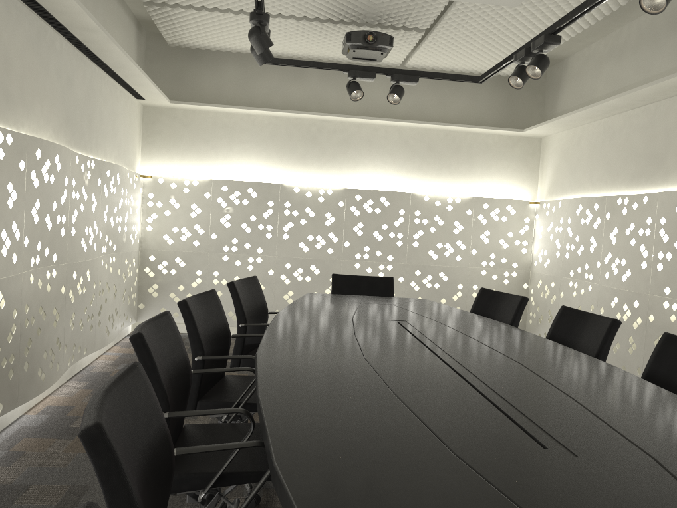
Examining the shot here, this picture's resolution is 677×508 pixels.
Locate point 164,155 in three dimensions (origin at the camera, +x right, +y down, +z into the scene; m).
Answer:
(-1.56, -0.88, 5.28)

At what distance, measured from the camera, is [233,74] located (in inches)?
209

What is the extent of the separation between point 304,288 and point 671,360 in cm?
356

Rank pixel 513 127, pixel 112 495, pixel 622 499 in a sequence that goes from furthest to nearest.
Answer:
1. pixel 513 127
2. pixel 622 499
3. pixel 112 495

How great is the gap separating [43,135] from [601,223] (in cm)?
374

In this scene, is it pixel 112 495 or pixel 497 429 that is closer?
pixel 112 495

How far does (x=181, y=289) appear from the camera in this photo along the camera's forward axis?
5365 millimetres

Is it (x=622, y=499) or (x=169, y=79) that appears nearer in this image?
(x=622, y=499)

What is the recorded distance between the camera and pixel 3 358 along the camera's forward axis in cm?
266

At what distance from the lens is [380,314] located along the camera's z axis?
9.44 feet

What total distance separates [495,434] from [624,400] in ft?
1.80

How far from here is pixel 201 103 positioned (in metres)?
5.06

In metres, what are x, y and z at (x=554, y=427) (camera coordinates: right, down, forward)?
(0.48, 0.39, 1.32)

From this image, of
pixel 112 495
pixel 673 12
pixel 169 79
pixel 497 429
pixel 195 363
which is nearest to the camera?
pixel 112 495

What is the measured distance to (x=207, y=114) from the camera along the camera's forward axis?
209 inches

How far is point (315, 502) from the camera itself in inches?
35.4

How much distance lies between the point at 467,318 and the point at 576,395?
1.32 meters

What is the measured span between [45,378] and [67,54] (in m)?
1.82

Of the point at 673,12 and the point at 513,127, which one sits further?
the point at 513,127

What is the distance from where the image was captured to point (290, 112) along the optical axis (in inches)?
202

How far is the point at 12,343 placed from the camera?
8.98 feet

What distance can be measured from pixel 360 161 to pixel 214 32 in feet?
5.62

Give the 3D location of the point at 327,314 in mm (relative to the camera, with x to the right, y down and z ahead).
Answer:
(-52, 283, 2772)
